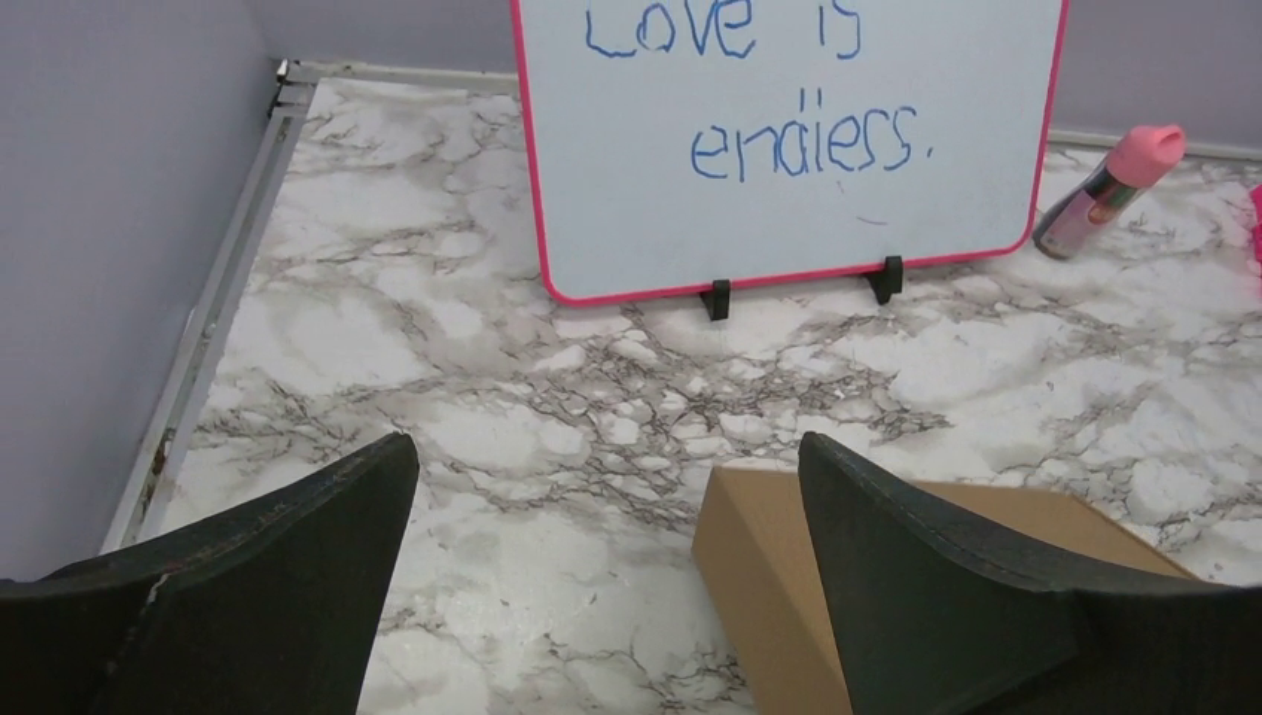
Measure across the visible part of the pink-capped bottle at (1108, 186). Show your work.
Physical size: about 4.0 cm
Opposite edges: (1094, 171), (1127, 206)
Apparent size = sqrt((1127 - 1094)^2 + (206 - 171)^2) = 48 px
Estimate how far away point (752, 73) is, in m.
0.454
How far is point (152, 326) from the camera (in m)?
0.466
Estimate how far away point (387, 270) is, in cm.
50.8
